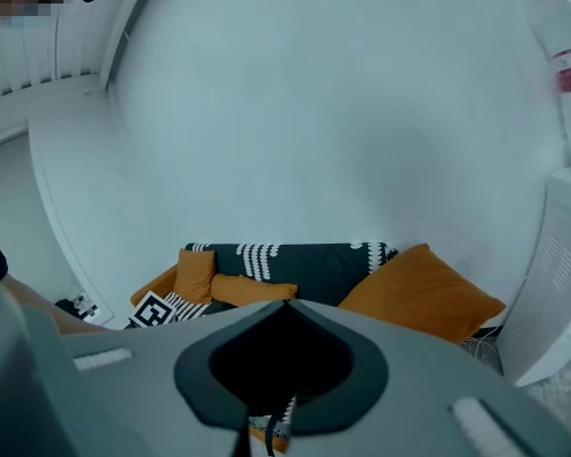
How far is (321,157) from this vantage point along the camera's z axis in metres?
0.57

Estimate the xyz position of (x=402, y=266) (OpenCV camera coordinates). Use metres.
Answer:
(0.324, 0.108, 0.431)

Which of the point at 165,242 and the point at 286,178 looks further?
the point at 165,242

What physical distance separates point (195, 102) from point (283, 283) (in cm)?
102.8

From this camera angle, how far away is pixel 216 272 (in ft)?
3.71

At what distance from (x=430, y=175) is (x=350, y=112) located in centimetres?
31.2

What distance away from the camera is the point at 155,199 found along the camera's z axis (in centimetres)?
143.4

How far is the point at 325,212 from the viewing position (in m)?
0.66

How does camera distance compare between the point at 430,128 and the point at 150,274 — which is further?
the point at 150,274

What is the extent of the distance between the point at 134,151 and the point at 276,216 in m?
1.76

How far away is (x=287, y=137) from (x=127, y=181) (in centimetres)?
185.8

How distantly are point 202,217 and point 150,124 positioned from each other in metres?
0.88

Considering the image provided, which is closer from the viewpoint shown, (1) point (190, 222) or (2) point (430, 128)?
(2) point (430, 128)

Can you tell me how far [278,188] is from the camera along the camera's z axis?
716 millimetres

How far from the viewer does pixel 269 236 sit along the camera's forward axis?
34.12 inches

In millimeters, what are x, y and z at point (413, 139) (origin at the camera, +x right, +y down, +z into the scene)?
(369, -253, 397)

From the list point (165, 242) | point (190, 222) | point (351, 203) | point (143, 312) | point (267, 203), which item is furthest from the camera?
point (165, 242)

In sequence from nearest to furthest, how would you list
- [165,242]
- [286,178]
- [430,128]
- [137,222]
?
[430,128] → [286,178] → [137,222] → [165,242]

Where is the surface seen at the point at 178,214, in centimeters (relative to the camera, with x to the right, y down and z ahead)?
(-86.2, -10.9, 127.2)

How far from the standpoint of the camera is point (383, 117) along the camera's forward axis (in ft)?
1.35

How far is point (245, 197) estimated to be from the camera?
2.743 feet

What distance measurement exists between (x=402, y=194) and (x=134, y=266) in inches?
88.53

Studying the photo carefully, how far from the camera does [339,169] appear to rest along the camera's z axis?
21.82 inches
